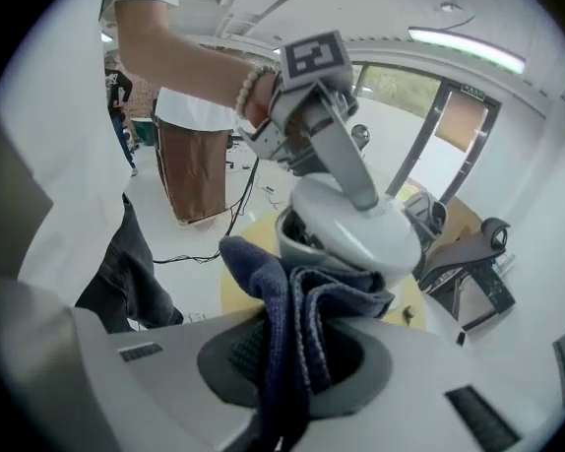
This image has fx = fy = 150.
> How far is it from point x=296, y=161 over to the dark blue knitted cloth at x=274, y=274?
13.4 cm
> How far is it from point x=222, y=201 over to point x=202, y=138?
51.9 cm
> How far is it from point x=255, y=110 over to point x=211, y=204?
105.5 cm
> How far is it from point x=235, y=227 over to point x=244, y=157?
195.2 cm
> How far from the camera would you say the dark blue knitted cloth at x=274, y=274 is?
9.5 cm
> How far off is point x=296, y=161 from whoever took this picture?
16.9 cm
